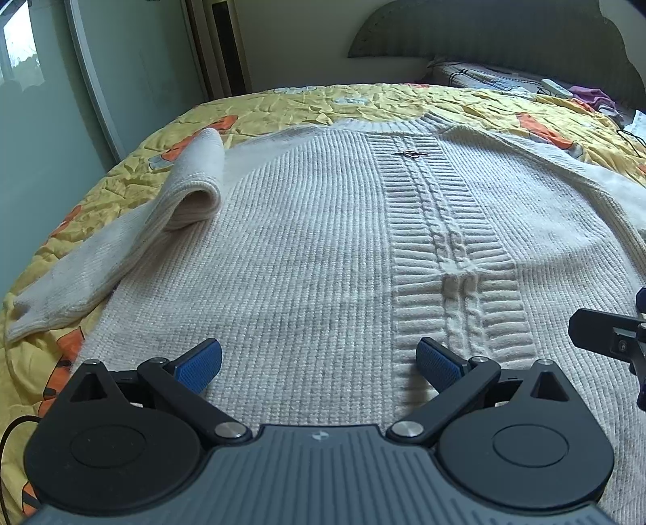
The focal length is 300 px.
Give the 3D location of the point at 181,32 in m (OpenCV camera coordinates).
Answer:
(-0.657, -1.118, 0.990)

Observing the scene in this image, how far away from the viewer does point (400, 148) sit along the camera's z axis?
330mm

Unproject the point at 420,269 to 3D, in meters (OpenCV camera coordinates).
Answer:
(0.066, 0.001, 0.191)

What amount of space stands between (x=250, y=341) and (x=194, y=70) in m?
1.562

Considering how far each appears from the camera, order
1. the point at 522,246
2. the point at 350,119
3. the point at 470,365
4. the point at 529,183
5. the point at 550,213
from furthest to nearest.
the point at 350,119 → the point at 529,183 → the point at 550,213 → the point at 522,246 → the point at 470,365

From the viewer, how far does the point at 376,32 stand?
108.1cm

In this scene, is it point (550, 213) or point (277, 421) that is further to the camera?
point (550, 213)

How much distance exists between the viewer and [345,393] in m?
0.140

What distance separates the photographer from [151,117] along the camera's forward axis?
3.023ft

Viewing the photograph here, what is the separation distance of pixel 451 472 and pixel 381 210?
0.736 ft

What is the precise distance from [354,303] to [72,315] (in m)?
0.236

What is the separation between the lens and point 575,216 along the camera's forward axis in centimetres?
21.5

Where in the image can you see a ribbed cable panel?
(440, 242)

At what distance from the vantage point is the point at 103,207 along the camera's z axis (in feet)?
1.070

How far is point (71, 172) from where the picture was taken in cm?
61.6

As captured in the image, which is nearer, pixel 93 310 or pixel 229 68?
pixel 93 310

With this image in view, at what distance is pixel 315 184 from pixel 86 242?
26.4 cm

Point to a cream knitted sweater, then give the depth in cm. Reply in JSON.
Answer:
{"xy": [306, 250], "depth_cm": 21.6}

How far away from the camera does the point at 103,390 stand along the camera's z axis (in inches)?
2.66
